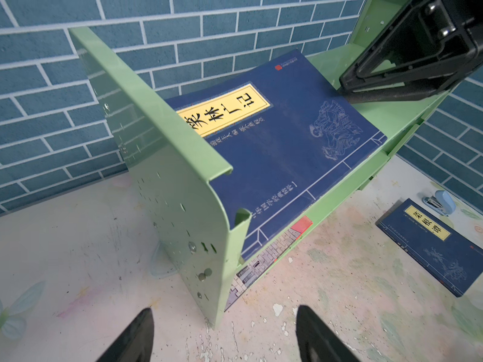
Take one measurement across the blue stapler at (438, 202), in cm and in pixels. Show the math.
True span ~ 6.0 cm
Endpoints: (434, 194), (446, 215)
Apparent span = sqrt((446 - 434)**2 + (215 - 194)**2) = 24 px
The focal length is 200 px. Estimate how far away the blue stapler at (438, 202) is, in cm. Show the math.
Distance = focal length * true span / apparent span = 200 * 6.0 / 24 = 50.0 cm
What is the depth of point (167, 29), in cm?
40.9
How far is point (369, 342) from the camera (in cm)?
36.1
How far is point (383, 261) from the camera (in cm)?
45.2
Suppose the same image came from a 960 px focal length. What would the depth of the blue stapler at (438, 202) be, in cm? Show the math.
Distance = focal length * true span / apparent span = 960 * 6.0 / 24 = 240.0 cm
